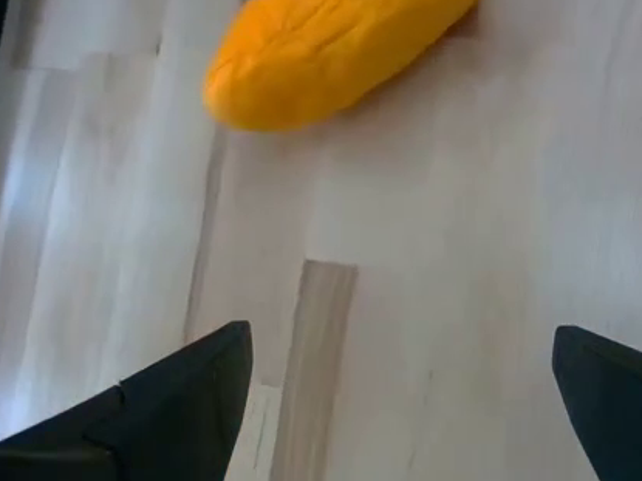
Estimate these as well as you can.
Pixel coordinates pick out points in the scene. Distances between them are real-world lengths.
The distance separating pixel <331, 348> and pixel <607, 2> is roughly 17 cm.
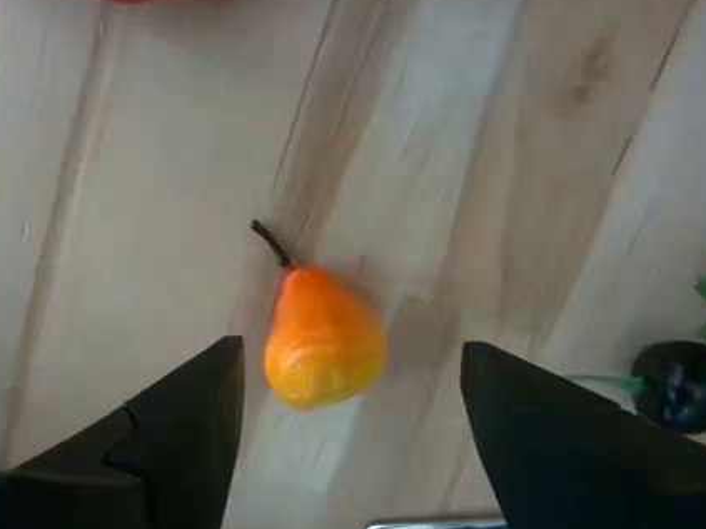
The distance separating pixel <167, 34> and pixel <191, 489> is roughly 12 cm.
